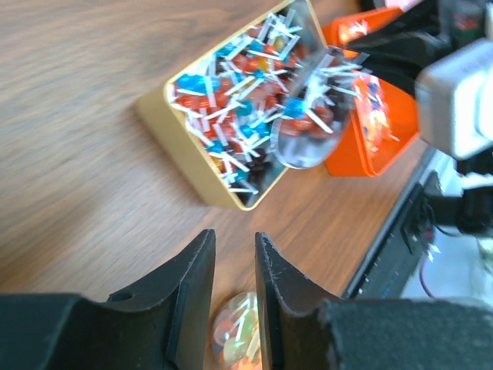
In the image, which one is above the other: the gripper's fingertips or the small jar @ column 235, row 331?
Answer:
the gripper's fingertips
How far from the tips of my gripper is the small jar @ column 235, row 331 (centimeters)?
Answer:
14.4 centimetres
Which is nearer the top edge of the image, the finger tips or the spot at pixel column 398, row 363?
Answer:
the finger tips
